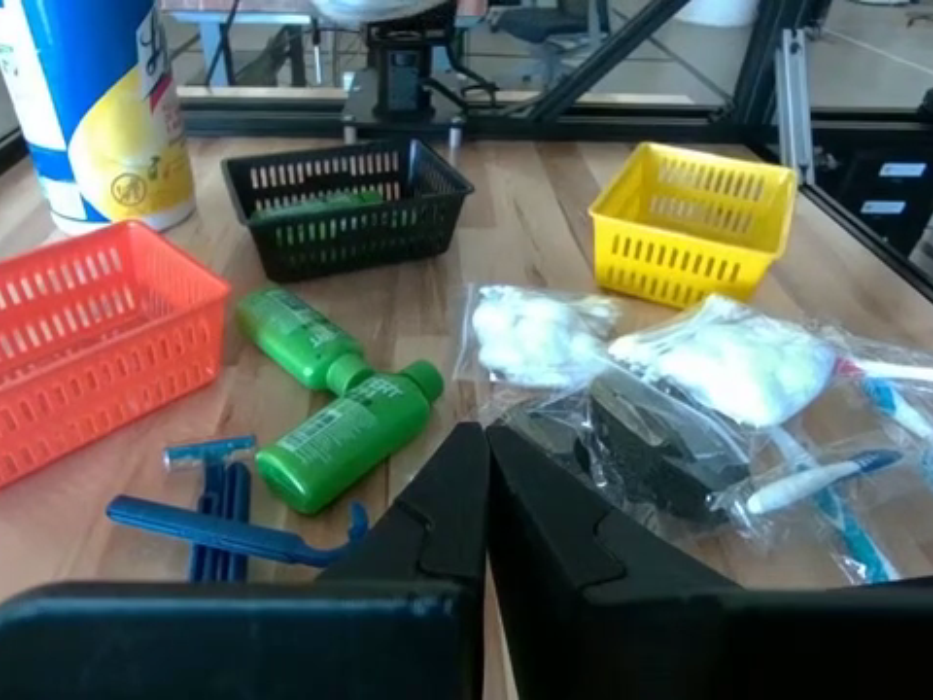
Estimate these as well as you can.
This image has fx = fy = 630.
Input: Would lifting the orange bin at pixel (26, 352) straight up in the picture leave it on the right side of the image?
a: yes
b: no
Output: b
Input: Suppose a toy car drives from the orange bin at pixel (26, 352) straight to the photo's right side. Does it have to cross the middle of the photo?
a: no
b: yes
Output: b
